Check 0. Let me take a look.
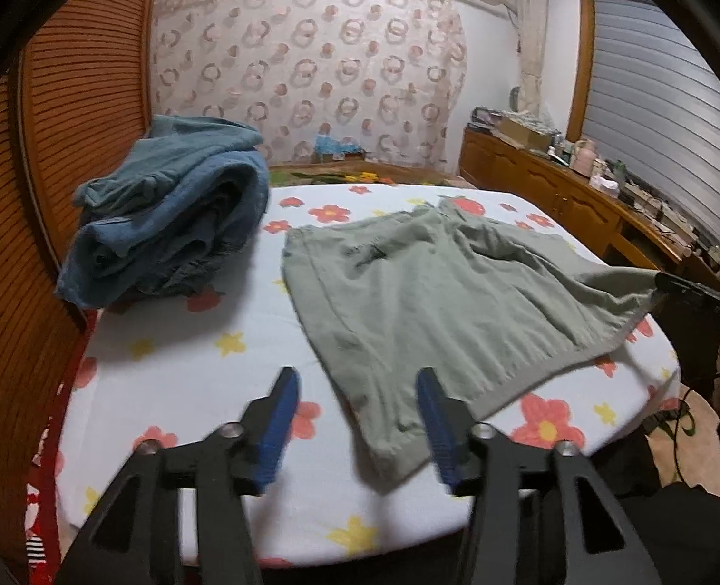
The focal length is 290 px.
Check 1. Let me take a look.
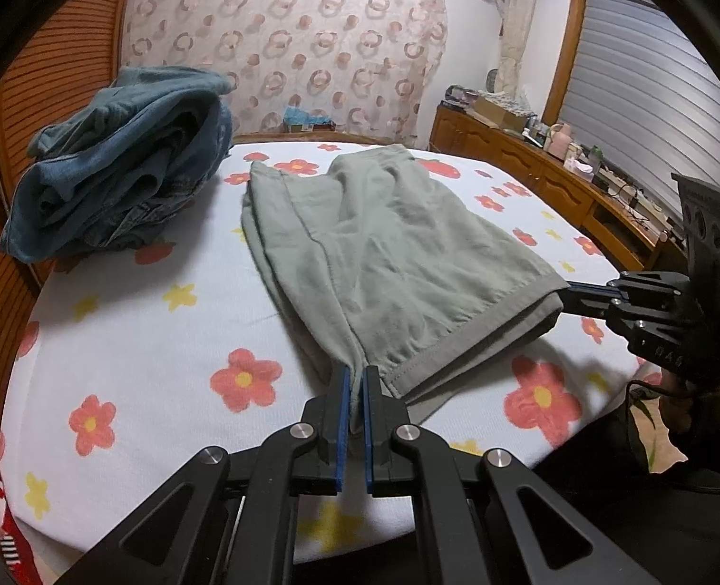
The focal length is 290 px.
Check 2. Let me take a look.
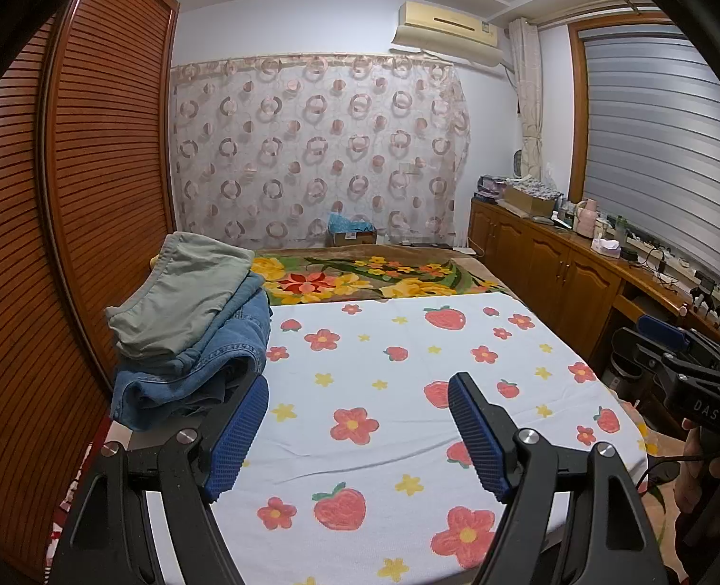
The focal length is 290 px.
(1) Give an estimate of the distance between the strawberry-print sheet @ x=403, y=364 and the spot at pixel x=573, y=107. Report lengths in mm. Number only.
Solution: 2419
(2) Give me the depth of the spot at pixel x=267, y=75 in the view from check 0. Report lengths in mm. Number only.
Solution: 1626
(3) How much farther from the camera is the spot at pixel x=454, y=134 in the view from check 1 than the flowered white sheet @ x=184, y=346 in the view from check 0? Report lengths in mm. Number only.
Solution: 1749
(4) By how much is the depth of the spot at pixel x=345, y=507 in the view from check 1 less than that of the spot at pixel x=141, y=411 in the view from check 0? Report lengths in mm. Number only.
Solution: 49
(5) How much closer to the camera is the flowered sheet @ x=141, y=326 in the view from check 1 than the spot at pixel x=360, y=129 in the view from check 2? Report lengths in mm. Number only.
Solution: 1898
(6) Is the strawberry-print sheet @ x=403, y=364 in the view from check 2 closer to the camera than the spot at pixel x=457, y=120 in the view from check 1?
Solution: yes
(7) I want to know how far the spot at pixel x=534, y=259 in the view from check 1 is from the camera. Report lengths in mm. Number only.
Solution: 195
